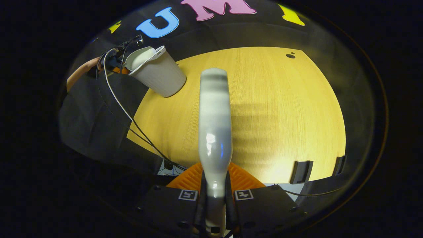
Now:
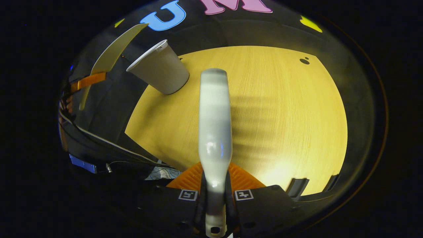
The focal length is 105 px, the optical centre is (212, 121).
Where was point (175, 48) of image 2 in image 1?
[172, 53]
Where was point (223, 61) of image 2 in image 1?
[216, 64]
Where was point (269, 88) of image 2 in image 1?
[259, 81]
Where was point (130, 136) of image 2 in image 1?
[132, 139]
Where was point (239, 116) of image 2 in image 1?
[234, 108]
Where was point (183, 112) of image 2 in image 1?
[183, 111]
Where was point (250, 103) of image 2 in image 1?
[242, 96]
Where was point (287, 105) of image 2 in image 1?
[277, 94]
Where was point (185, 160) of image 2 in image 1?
[186, 157]
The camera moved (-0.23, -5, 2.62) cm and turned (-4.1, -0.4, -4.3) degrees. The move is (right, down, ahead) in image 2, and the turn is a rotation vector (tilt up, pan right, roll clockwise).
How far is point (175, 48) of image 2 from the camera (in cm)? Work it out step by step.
Same point in image 1: (172, 53)
Lens distortion: too large to triangulate
Depth by eye ≈ 58.8 cm
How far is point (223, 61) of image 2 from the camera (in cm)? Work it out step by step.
Same point in image 1: (216, 64)
Lens distortion: too large to triangulate
Depth by eye ≈ 43.9 cm
